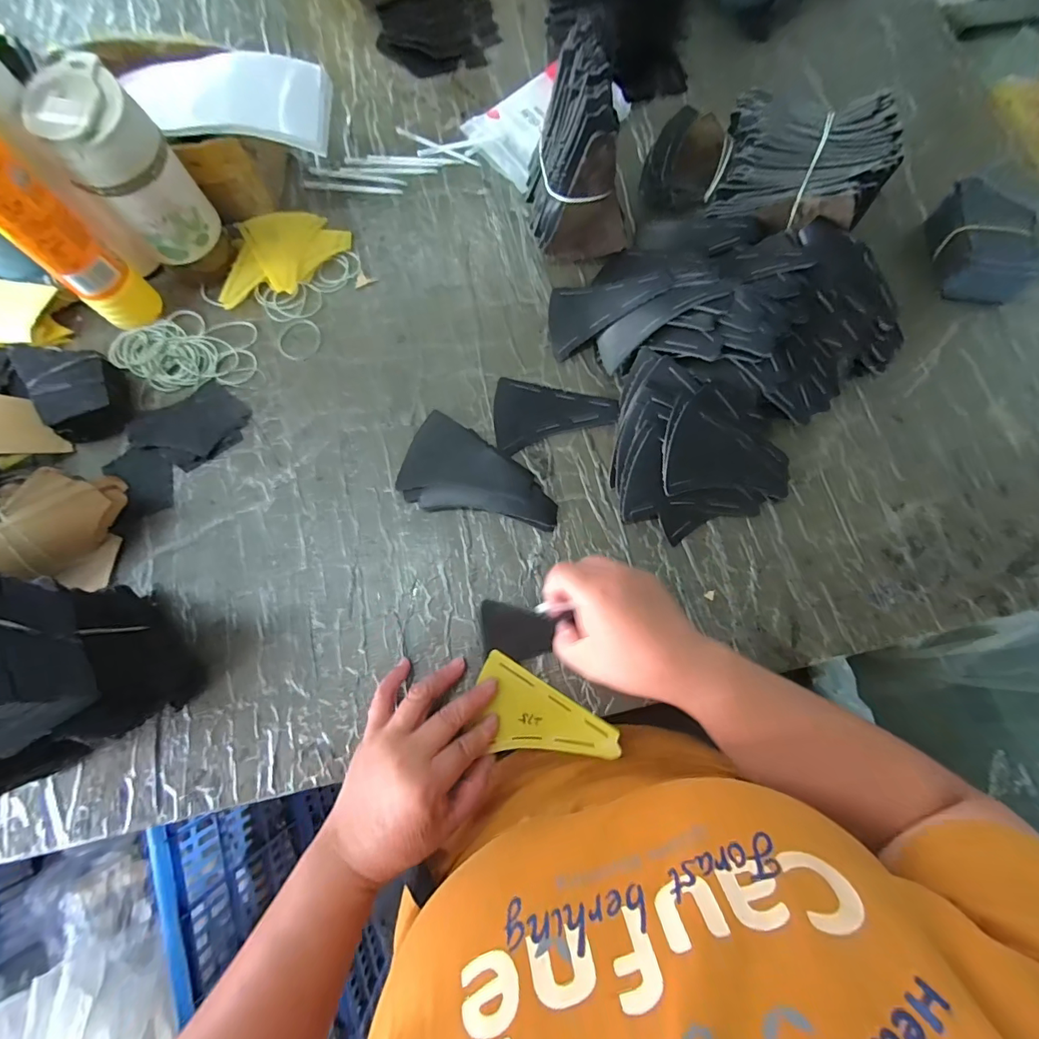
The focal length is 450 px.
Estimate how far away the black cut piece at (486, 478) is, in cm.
42.9
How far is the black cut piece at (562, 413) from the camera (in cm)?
44.9
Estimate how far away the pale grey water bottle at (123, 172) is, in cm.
39.5
